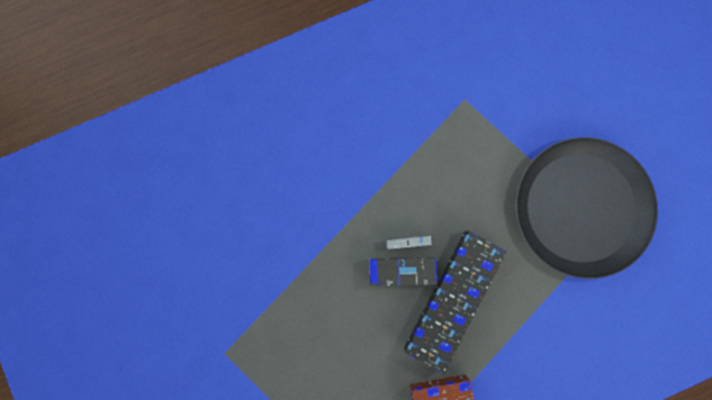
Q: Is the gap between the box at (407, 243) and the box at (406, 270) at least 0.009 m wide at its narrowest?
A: Yep
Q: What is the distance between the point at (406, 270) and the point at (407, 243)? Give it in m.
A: 0.047
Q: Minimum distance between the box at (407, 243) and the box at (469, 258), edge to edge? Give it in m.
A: 0.044
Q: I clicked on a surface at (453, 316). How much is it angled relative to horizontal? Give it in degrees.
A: 0
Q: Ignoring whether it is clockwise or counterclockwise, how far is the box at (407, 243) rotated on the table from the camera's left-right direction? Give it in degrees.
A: 6
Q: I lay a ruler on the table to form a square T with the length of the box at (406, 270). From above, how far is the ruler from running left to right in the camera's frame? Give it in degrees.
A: 84
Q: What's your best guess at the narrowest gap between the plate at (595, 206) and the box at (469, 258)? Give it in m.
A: 0.039
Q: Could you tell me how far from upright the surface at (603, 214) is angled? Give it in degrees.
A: 90
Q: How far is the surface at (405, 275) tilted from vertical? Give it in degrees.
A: 90
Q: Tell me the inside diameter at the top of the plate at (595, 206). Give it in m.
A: 0.244
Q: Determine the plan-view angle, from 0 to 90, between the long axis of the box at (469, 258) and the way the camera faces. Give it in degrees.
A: 24
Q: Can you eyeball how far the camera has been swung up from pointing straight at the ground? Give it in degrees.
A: 3
